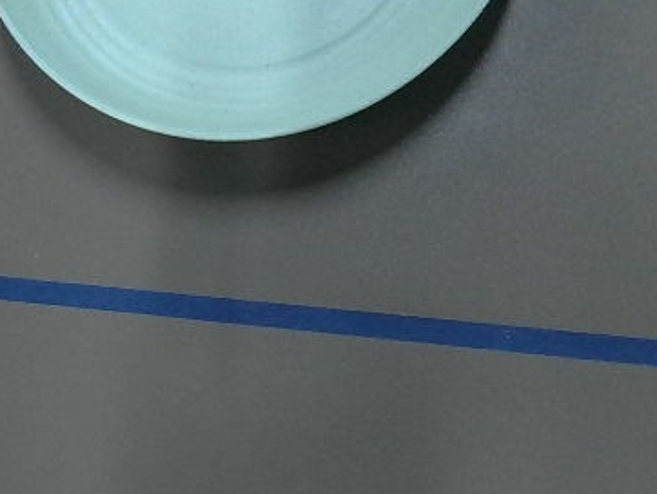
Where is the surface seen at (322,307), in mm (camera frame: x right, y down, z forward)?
(-3, 25, 338)

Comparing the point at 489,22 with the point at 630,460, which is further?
the point at 489,22

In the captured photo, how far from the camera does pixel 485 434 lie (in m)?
0.33

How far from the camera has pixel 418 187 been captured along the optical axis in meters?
0.34

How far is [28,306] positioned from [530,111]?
221mm

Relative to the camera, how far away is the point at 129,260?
13.60 inches

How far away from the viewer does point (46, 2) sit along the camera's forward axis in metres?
0.35

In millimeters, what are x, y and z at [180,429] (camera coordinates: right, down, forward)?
(-60, 74, 333)

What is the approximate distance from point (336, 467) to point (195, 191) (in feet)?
0.42

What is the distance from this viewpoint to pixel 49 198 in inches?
13.85

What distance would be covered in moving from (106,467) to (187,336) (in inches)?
2.50

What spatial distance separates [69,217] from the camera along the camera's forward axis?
1.148 feet

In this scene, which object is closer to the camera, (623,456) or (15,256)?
(623,456)

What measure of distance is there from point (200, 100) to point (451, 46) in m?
0.10

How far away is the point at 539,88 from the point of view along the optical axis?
13.65 inches

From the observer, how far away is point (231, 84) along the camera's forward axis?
0.35 metres

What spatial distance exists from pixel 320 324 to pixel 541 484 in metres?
0.10

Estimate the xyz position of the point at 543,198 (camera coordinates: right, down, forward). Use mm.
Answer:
(84, -18, 340)

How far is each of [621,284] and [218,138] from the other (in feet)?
0.54

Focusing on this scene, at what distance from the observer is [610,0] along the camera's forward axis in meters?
0.35
